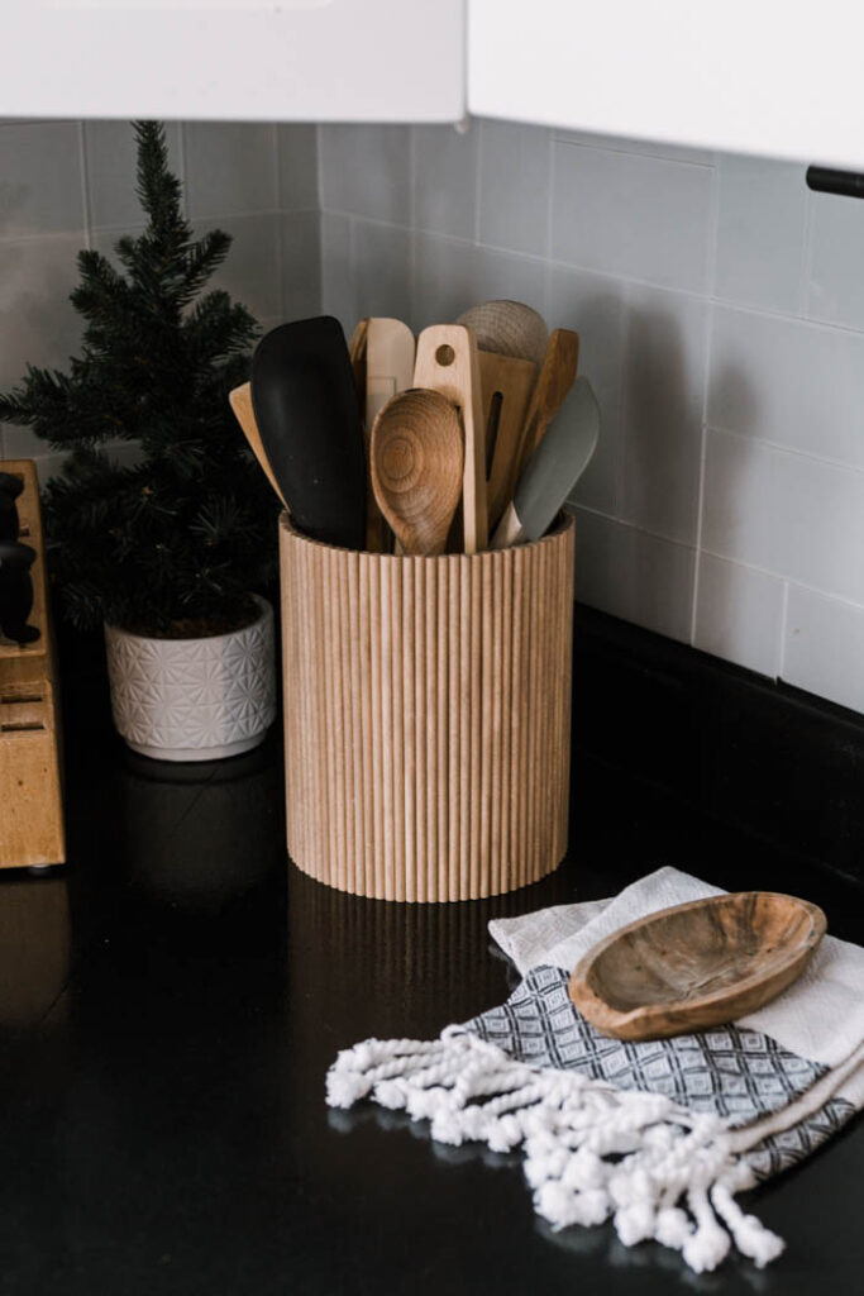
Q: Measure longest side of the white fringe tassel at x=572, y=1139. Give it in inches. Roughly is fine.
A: Around 9 in.
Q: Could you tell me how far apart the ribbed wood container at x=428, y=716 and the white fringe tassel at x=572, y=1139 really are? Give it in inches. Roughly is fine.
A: Around 10 in.
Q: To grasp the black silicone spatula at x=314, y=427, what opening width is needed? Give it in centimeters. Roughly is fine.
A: Around 5 cm.
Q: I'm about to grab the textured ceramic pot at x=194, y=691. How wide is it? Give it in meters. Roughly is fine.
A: Around 0.10 m.
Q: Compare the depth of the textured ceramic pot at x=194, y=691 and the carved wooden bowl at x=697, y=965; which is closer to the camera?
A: The carved wooden bowl.
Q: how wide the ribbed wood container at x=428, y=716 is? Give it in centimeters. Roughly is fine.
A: Around 15 cm.
